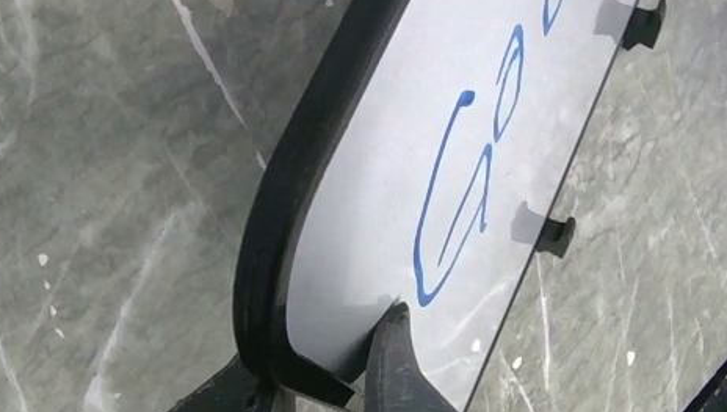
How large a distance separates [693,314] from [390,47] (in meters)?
0.46

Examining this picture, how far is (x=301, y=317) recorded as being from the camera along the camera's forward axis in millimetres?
113

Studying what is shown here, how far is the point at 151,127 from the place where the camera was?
0.930 feet

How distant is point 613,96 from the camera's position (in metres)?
0.44

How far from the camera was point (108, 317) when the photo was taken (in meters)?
0.27

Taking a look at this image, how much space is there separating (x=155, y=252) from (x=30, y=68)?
0.09 metres

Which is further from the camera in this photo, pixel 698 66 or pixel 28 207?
pixel 698 66

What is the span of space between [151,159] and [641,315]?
0.34 metres

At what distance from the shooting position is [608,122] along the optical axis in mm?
439

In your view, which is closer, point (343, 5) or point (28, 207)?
point (28, 207)

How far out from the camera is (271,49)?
0.31m

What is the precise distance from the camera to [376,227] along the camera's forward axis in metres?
0.13

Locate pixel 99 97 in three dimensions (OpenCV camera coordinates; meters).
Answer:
(-0.105, -0.043, 0.272)

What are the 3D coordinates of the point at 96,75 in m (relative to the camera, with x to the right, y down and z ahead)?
(-0.106, -0.052, 0.272)

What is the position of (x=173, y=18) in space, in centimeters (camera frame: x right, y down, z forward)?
(-8.0, -7.9, 28.9)

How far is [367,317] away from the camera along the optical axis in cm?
13.5

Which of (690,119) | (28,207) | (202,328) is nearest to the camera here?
(28,207)

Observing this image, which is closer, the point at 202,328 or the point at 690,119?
the point at 202,328

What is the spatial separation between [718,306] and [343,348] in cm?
47.1

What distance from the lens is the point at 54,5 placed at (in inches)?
10.40

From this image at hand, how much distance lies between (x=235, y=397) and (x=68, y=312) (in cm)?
19.9

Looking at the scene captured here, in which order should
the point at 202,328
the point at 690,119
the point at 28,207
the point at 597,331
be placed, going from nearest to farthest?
the point at 28,207, the point at 202,328, the point at 597,331, the point at 690,119

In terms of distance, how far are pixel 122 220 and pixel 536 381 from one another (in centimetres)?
26.0
